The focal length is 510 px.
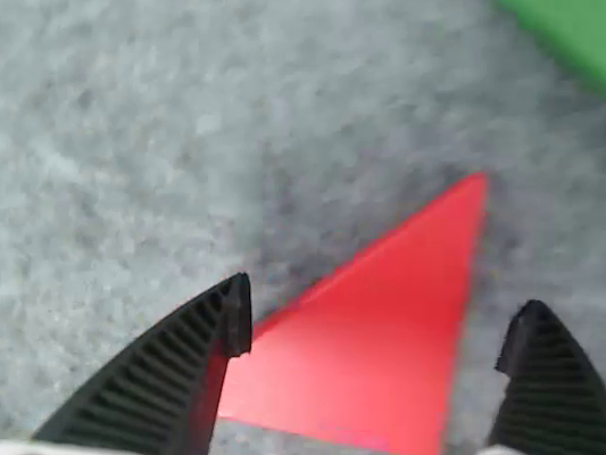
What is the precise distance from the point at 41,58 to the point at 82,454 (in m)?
0.101

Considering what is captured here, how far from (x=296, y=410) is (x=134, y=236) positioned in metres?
0.060

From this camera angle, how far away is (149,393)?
0.288ft

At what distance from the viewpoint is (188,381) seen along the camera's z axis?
0.090 metres

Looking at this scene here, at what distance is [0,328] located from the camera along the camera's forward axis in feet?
0.471

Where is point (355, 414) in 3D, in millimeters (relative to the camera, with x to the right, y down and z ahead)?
(12, 44, 126)

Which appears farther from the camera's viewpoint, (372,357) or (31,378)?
(31,378)

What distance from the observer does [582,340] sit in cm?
12.7

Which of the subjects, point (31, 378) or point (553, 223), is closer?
point (553, 223)

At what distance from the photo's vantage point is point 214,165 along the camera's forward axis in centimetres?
12.9

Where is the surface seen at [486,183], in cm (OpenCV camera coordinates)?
(4.2, -1.0, 12.2)

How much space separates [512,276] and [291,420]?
0.206ft

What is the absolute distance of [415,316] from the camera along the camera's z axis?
11.9 centimetres

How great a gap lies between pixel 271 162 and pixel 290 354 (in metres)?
0.047

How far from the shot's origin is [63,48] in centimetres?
12.7

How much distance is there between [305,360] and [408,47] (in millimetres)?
77

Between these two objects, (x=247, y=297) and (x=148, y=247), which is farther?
(x=148, y=247)

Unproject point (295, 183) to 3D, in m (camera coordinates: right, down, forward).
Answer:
(-0.002, -0.011, 0.127)

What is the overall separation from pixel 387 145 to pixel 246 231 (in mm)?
41

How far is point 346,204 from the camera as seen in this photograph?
0.127 m

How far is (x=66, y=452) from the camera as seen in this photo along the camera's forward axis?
7.2 centimetres
